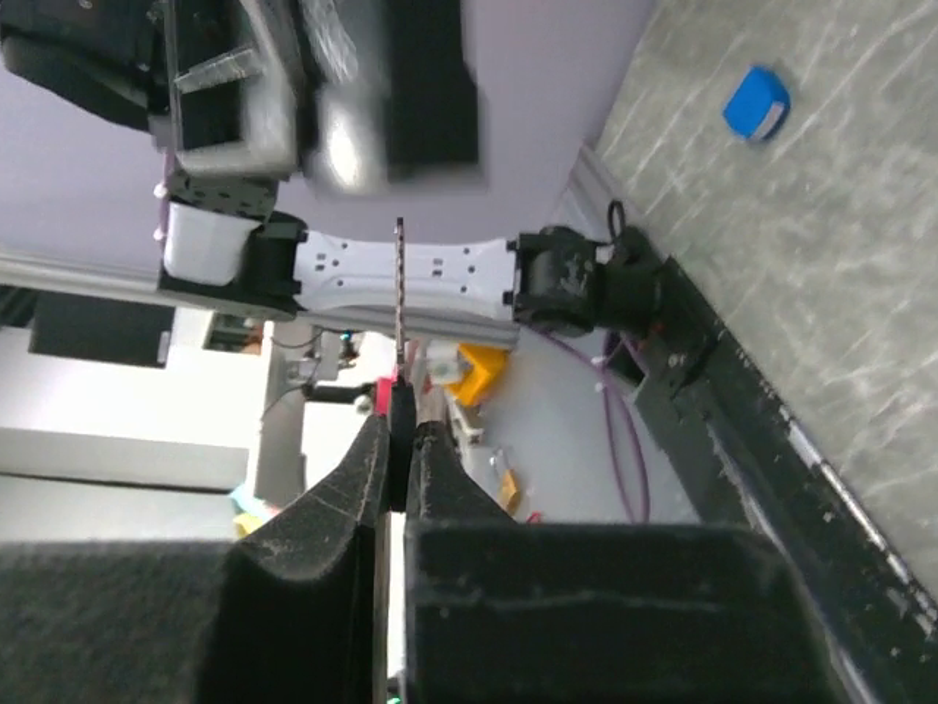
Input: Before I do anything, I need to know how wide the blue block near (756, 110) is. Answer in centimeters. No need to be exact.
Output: about 5 centimeters
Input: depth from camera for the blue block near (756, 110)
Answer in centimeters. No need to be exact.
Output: about 48 centimeters
